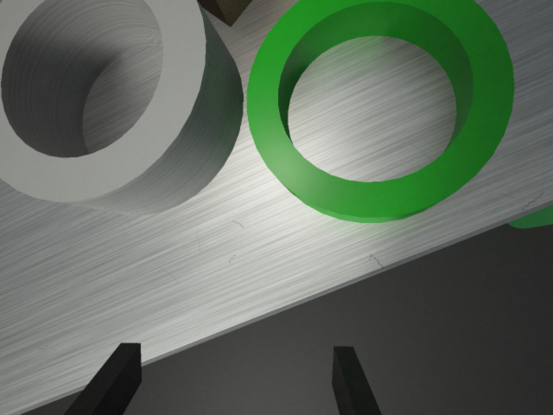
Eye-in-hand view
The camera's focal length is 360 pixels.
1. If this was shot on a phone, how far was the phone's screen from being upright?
76 deg
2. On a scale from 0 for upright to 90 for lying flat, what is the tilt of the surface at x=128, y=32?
0 deg
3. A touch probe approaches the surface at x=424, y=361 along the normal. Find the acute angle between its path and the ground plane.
90 deg
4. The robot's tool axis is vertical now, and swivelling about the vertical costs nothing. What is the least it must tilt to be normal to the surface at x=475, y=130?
0 deg
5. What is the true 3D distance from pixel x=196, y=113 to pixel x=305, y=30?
6.1 centimetres
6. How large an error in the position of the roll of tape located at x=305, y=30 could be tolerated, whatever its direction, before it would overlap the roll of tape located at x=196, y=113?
0.9 centimetres
